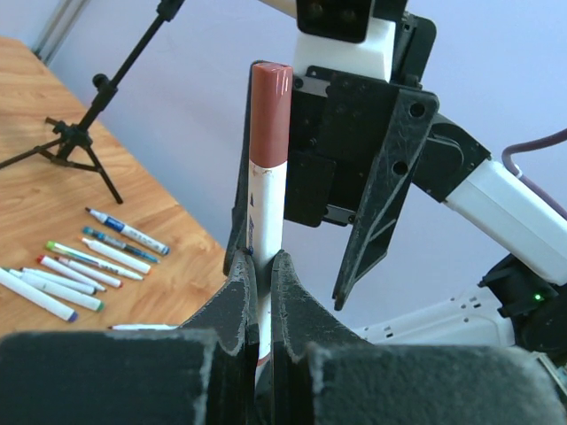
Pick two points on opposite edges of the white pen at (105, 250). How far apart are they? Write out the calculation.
Physical span ≈ 9.9 cm
Endpoints: (81, 239), (149, 270)
Span in the image = √((149 − 81)² + (270 − 239)²) = 75 px
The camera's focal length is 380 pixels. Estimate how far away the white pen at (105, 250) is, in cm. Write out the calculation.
Depth = focal length × physical span / span in the image = 380 × 9.9 / 75 = 50.2 cm
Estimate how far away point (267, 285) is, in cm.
10.7
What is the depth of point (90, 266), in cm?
48.4
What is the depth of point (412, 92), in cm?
20.5
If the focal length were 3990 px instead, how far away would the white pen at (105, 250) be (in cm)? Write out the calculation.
Depth = focal length × physical span / span in the image = 3990 × 9.9 / 75 = 526.7 cm
